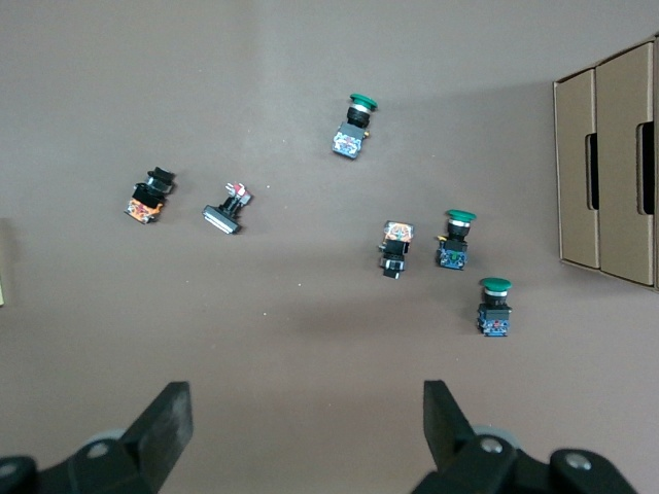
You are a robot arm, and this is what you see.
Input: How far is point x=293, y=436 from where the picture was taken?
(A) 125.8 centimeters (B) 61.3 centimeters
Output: B
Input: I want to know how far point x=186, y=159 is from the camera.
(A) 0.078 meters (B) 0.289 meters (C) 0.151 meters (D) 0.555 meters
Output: D
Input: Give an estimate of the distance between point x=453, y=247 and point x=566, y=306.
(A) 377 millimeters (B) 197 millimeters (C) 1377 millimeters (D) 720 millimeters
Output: B
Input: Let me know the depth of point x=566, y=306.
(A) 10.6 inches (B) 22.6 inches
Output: B
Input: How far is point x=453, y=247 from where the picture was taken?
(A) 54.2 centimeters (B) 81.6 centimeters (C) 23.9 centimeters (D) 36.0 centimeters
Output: A
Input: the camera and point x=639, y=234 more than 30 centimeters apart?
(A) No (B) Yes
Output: B
